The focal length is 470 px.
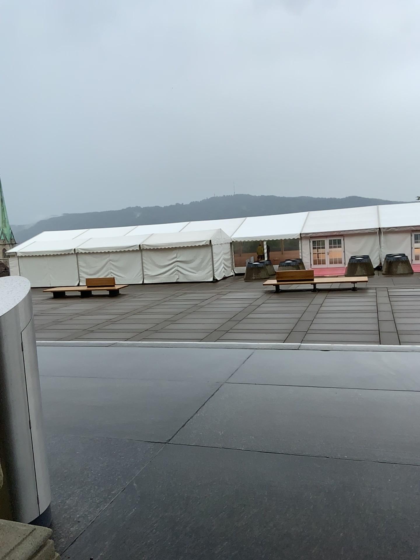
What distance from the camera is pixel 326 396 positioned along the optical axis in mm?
4008

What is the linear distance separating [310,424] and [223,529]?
1362 millimetres

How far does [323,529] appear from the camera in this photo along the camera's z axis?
2.21m

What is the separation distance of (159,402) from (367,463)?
1.84 meters

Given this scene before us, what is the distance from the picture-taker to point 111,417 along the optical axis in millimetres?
3764

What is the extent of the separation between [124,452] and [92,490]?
466 mm

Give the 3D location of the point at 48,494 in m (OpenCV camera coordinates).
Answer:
(-0.83, 1.10, 2.38)

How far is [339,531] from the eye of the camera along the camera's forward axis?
7.19 feet

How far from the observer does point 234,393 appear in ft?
13.6

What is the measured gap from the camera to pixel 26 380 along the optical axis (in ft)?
7.29

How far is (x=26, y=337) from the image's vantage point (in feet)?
7.42

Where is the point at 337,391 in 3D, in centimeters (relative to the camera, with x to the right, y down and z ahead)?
(111, 99, 410)

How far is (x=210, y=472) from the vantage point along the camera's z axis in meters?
2.81

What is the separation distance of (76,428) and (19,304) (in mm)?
1727

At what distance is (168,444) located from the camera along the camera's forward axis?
3.24 meters

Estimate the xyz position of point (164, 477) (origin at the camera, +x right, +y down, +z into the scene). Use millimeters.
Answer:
(-279, 1185, 2789)
